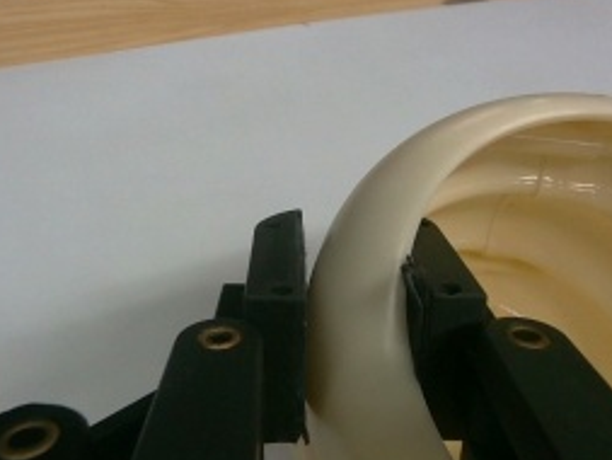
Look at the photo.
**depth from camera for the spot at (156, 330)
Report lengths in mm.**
196 millimetres.

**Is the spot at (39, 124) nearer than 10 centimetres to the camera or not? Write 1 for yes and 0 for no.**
0

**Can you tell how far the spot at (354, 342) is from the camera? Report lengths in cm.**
7.6 centimetres.

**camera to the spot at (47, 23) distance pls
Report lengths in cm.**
31.6 centimetres.

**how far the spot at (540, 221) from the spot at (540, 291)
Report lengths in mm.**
28 millimetres.

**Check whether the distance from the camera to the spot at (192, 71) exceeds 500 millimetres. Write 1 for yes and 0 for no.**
0

